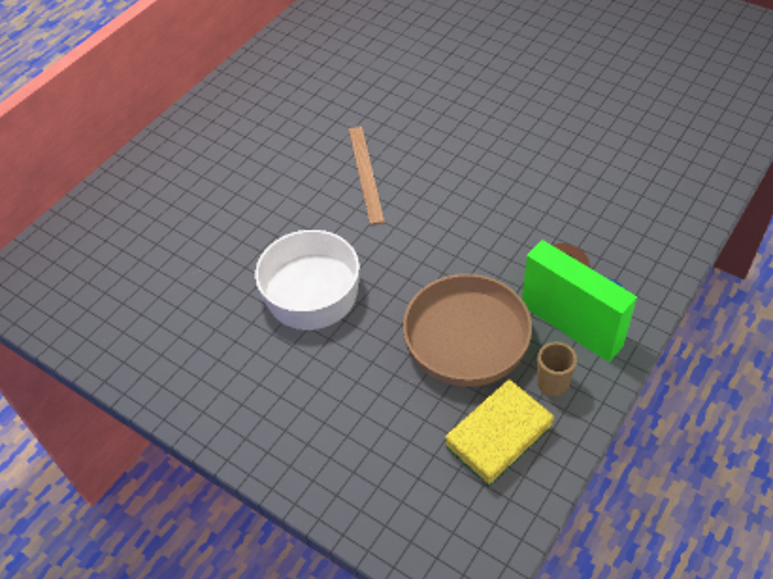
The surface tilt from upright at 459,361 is 90°.
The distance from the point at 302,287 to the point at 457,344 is 8.1 inches.
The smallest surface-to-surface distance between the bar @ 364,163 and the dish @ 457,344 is 5.5 inches.
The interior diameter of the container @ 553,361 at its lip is 1.4 inches.
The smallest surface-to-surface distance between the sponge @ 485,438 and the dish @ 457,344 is 0.3 inches.
